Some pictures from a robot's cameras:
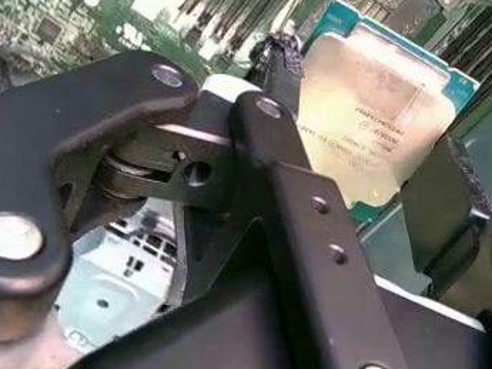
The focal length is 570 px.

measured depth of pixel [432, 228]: 137 mm
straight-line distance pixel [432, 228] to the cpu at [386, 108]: 33 mm
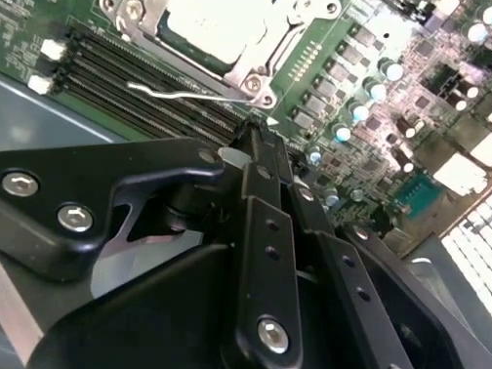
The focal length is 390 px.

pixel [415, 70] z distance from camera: 206 mm
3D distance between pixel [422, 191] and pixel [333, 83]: 89 mm
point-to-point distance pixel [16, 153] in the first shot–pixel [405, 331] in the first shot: 61 mm
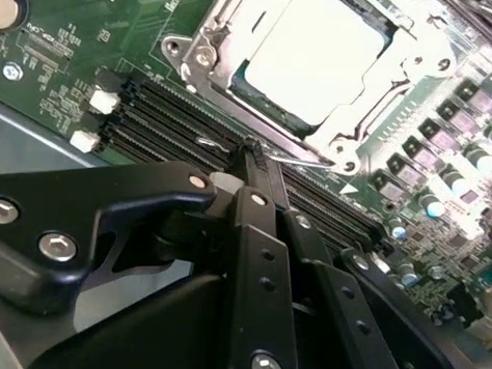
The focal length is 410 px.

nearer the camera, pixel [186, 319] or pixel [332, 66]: pixel [186, 319]
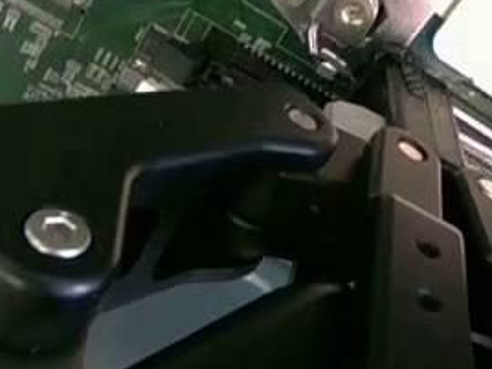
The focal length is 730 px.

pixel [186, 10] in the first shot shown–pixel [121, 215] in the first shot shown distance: 213 mm
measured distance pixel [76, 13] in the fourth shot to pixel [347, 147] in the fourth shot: 72 mm
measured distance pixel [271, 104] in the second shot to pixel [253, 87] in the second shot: 16 mm
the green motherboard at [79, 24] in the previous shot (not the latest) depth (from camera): 163 mm
